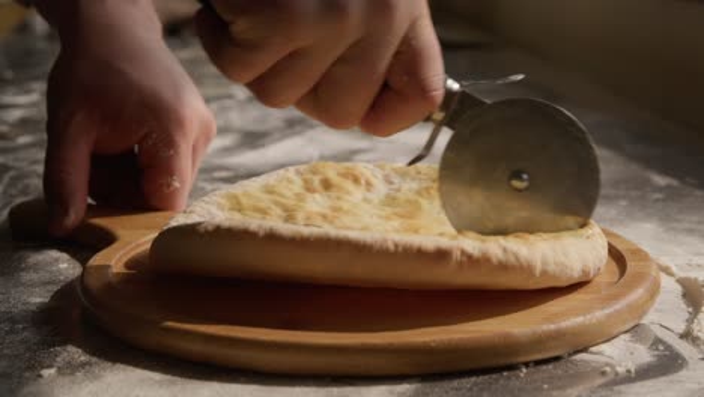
Q1. Checking: how far is the wooden board seen at [340, 310] from the pizza cutter seen at [513, 164]?
A1. 139 millimeters.

Q2. For a 50 millimeters opening, is the pizza cutter narrow enough?
A2. No.

Q3. Determine the length of the golden crust seen at [360, 235].
A3. 229 millimeters.

Q4. Can you see whether the board handle seen at [89, 227] or the wooden board seen at [340, 310] is farther from the camera?
A4. The board handle.

